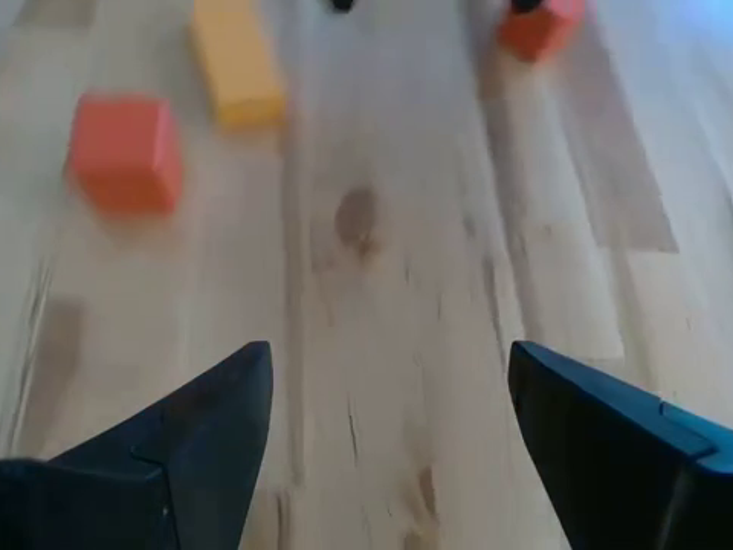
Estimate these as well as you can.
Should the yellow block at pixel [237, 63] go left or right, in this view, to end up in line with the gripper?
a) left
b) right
b)
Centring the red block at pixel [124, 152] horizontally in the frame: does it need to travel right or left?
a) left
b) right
b)
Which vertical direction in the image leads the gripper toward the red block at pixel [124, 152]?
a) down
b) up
b)
